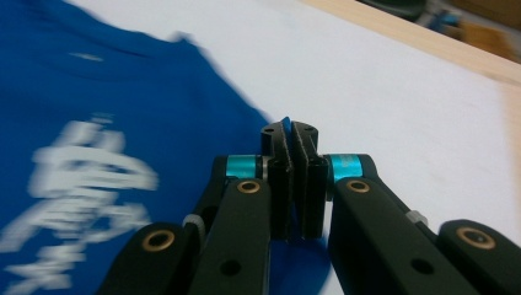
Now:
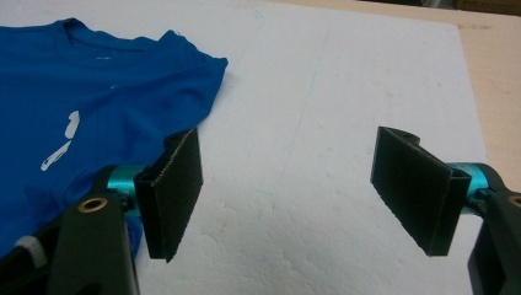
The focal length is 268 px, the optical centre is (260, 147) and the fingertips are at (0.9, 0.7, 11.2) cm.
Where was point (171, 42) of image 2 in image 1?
[186, 54]
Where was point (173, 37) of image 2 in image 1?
[188, 47]
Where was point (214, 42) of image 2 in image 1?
[240, 59]
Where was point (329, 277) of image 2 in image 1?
out of view
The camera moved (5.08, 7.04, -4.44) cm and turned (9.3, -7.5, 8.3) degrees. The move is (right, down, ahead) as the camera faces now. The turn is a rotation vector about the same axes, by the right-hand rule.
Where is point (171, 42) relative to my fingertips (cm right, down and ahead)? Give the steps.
Match in image 1: (186, 54)
Lens distortion: small
Without the rotation = (186, 54) rotated by (-9.3, 7.5, -8.3) degrees = (216, 111)
Disparity in y = 111 - 42 = 69 px
Pixels from centre = 111 - 147 = -36 px
Depth = (focal length * move down - pixels from centre * move ahead) / disparity = (268 * 7.04 - (-36) * (-4.44)) / 69 = (1886.72 - 159.84) / 69 = 1726.88 / 69 = 25.0 cm
Right of the camera = (x - centre x) * depth / focal length = (171 - 260) * 25.0 / 268 = -8.3 cm
Down from the camera = (y - centre y) * depth / focal length = (42 - 147) * 25.0 / 268 = -9.8 cm
From the fingertips = (right, down, depth) - fingertips = (-8.3, -9.8, 25.0) - (0.9, 0.7, 11.2) = (-9.2, -10.5, 13.8) cm
Between the fingers? no
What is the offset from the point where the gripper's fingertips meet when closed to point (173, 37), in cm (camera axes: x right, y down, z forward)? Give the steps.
Match in image 1: (188, 47)
Lens distortion: small
Without the rotation = (188, 47) rotated by (-9.3, 7.5, -8.3) degrees = (217, 104)
Disparity in y = 104 - 37 = 67 px
Pixels from centre = 104 - 147 = -43 px
Depth = (focal length * move down - pixels from centre * move ahead) / disparity = (268 * 7.04 - (-43) * (-4.44)) / 67 = (1886.72 - 190.92) / 67 = 1695.8 / 67 = 25.3 cm
Right of the camera = (x - centre x) * depth / focal length = (173 - 260) * 25.3 / 268 = -8.2 cm
Down from the camera = (y - centre y) * depth / focal length = (37 - 147) * 25.3 / 268 = -10.4 cm
From the fingertips = (right, down, depth) - fingertips = (-8.2, -10.4, 25.3) - (0.9, 0.7, 11.2) = (-9.1, -11.1, 14.1) cm
Between the fingers? no
